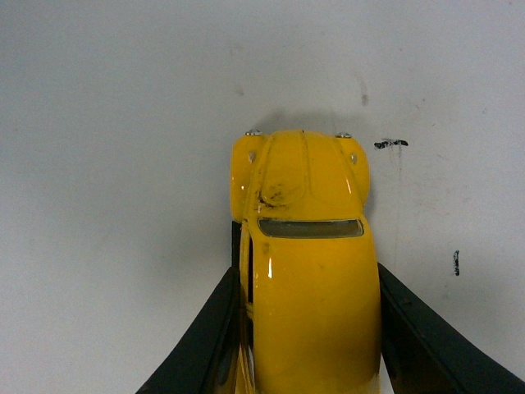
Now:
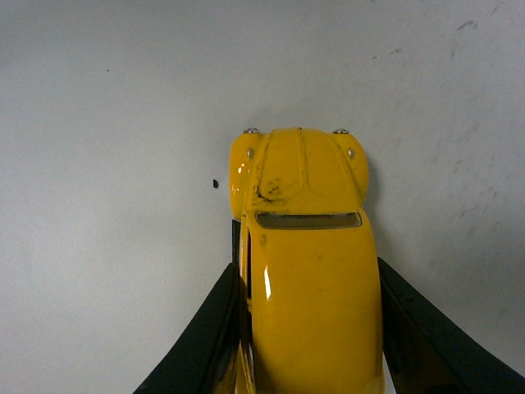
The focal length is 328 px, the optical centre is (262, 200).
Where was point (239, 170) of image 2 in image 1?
moved
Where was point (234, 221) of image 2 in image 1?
moved
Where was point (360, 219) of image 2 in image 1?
moved
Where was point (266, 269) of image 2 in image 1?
moved
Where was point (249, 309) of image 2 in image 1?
moved
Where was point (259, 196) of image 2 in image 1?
moved
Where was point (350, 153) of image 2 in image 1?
moved
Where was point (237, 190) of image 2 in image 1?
moved
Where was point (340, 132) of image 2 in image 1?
moved
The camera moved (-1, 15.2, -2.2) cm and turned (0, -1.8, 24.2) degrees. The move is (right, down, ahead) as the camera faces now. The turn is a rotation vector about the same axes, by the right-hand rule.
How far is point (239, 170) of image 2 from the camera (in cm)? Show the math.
Same point in image 1: it moved, so can't triangulate
Depth by eye ≈ 10.6 cm
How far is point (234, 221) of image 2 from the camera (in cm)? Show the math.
Same point in image 1: it moved, so can't triangulate
Depth by eye ≈ 11.4 cm
